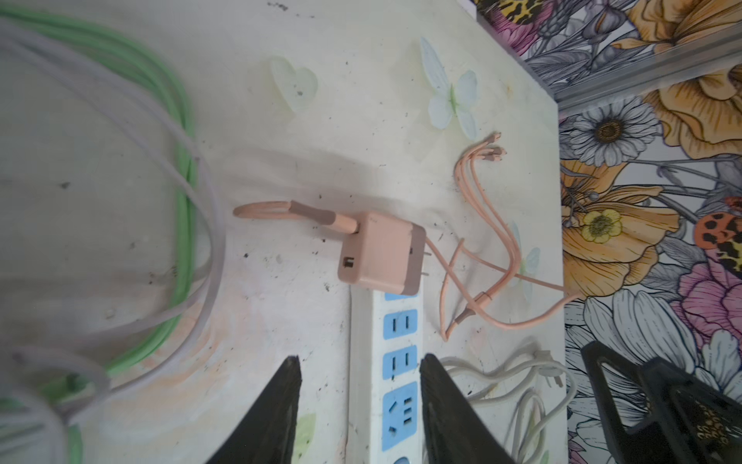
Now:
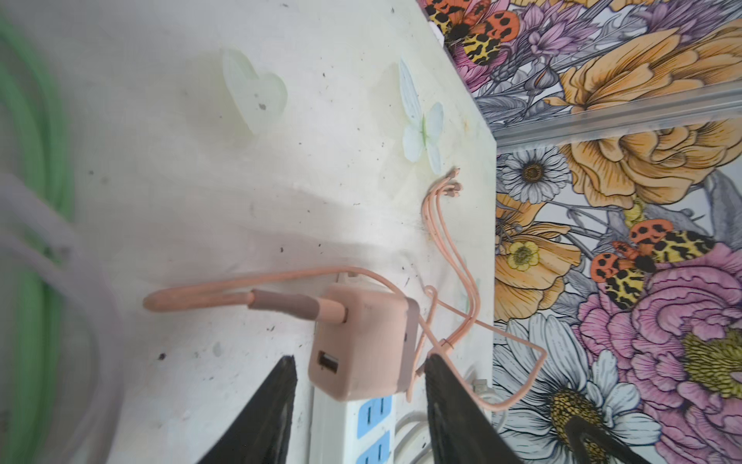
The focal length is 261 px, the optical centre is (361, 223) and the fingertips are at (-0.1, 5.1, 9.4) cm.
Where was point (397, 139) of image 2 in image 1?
[422, 109]
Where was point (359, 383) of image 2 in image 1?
[369, 273]
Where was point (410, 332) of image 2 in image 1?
[415, 248]
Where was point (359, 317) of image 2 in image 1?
[367, 226]
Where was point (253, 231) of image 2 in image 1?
[298, 181]
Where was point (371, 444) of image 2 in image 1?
[398, 349]
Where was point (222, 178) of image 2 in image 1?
[275, 144]
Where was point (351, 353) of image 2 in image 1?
[362, 251]
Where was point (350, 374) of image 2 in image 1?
[361, 264]
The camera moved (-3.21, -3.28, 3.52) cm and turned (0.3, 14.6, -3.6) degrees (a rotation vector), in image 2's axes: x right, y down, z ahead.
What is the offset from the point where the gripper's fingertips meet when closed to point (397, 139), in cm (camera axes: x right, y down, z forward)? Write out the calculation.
Same point in image 1: (422, 109)
Lens distortion: small
Without the rotation = (422, 109) rotated by (-0.3, -14.6, 3.6) degrees = (361, 116)
Parallax in x = 361 - 397 = -36 px
Pixels from centre = 361 - 361 = 0 px
Depth = (focal length · move right - pixels from centre · move ahead) / parallax = (261 · (-3.21) - 0 · 3.52) / (-36) = (-837.81 - 0) / (-36) = -837.81 / (-36) = 23.3 cm
Right of the camera ≈ 3.2 cm
Down from the camera ≈ -7.0 cm
Offset = (right, down, depth) - fingertips = (3.2, -7.0, 23.3) - (-0.1, 5.1, 9.4) = (3.3, -12.1, 13.9) cm
If I closed now, would that point be between the fingertips? no
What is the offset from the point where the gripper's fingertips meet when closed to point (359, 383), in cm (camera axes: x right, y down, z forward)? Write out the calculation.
Same point in image 1: (369, 273)
Lens distortion: small
Without the rotation = (369, 273) rotated by (-0.3, -14.6, 3.6) degrees = (298, 274)
Parallax in y = 274 - 383 = -109 px
Pixels from centre = 274 - 223 = 51 px
Depth = (focal length · move down - pixels from centre · move ahead) / parallax = (261 · (-3.28) - 51 · 3.52) / (-109) = (-856.08 - 179.52) / (-109) = -1035.6 / (-109) = 9.5 cm
Right of the camera ≈ -0.1 cm
Down from the camera ≈ 5.5 cm
Offset = (right, down, depth) - fingertips = (-0.1, 5.5, 9.5) - (-0.1, 5.1, 9.4) = (0.0, 0.4, 0.1) cm
If I closed now, would that point be between the fingertips? yes
